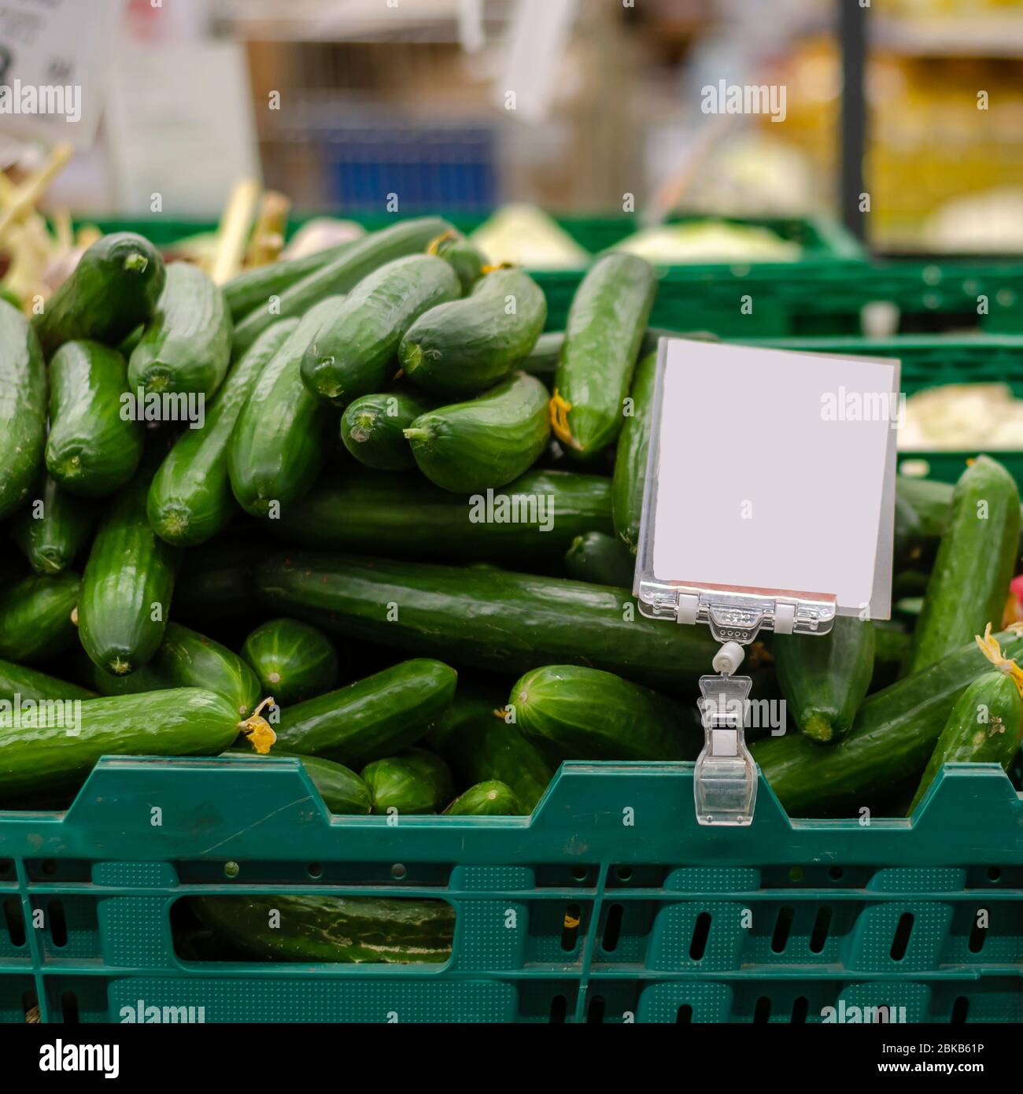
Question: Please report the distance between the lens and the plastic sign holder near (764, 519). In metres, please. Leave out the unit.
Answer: 0.779

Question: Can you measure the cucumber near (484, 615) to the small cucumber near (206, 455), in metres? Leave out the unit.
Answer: 0.139

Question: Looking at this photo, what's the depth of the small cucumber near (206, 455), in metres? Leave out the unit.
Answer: 0.827

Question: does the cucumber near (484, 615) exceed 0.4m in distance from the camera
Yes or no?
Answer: yes

